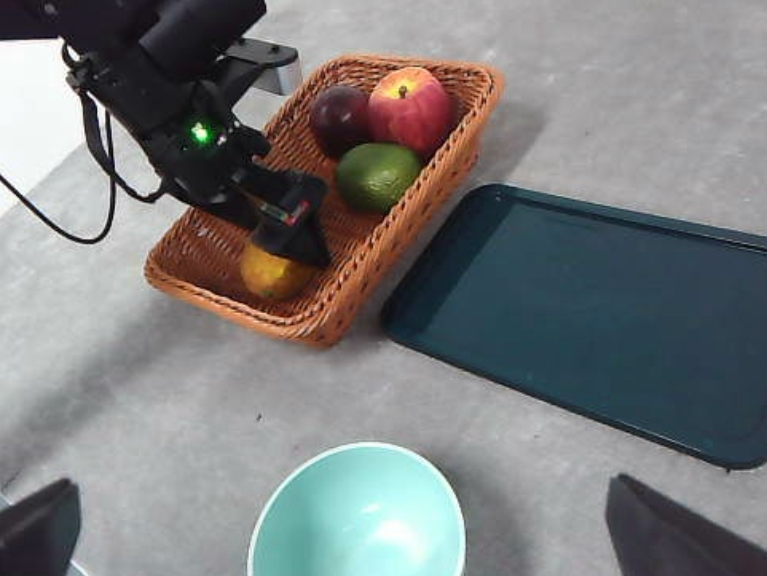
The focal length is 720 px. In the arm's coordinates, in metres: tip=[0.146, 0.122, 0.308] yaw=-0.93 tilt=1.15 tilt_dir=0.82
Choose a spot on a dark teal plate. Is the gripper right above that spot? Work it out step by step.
Dark teal plate: pixel (616, 315)
Where the gripper would land: below the picture
Error right in the picture ≈ 0.084 m
Error up in the picture ≈ 0.263 m
Picture right, in the arm's axes = (cos(yaw), sin(yaw)) = (cos(-0.93), sin(-0.93)) = (0.598, -0.802)
Picture up, in the arm's axes = (-sin(yaw), cos(yaw)) = (0.802, 0.598)
Move = error right × picture right + error up × picture up = 0.084 × (0.598, -0.802) + 0.263 × (0.802, 0.598) = (0.261, 0.090) m
Goal = tip + move = (0.146, 0.122) + (0.261, 0.090) = (0.407, 0.212) m
Distance to move = √(0.261² + 0.090²) = 0.276 m
Lined up (within 0.02 m)? 0.276 ≥ 0.02, so no
